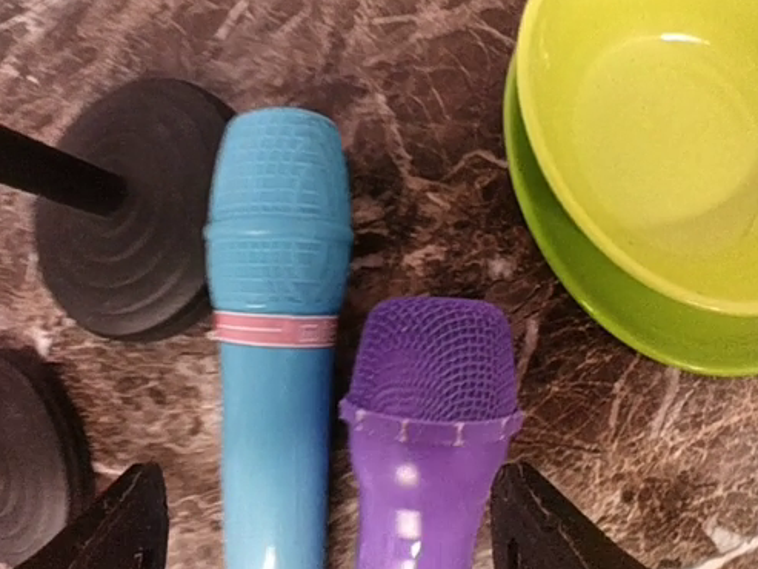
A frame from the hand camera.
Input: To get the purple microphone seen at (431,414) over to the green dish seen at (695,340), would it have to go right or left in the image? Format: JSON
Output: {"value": "right"}
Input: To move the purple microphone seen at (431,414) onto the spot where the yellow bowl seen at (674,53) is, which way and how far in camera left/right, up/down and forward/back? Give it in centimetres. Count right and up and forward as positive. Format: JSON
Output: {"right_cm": 8.9, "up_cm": 10.2, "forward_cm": 2.1}
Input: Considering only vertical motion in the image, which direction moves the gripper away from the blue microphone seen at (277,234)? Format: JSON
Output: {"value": "down"}
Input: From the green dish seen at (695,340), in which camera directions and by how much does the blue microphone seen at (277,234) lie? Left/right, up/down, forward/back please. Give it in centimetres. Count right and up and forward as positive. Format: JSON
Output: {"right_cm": -12.2, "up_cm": 3.1, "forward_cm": 1.7}
